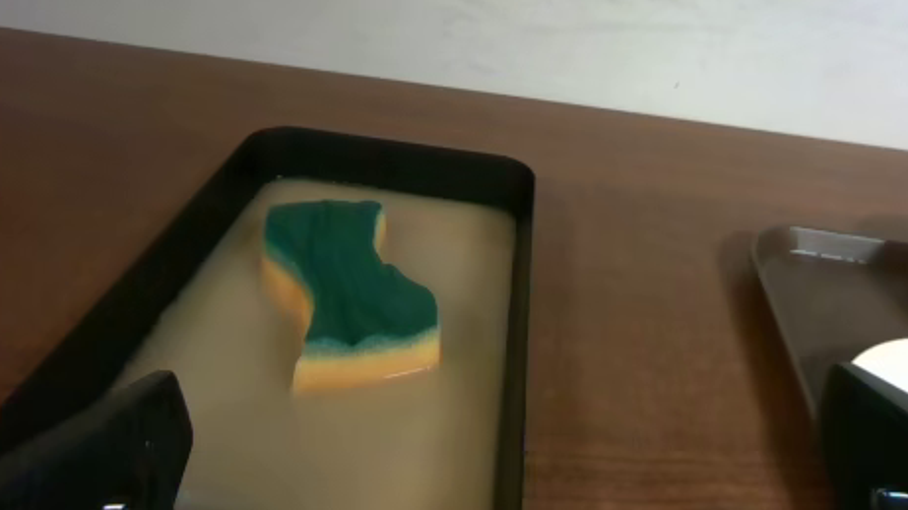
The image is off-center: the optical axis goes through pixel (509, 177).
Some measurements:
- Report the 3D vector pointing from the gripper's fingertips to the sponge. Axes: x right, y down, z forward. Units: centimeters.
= (-6.5, 2.9, 20.1)
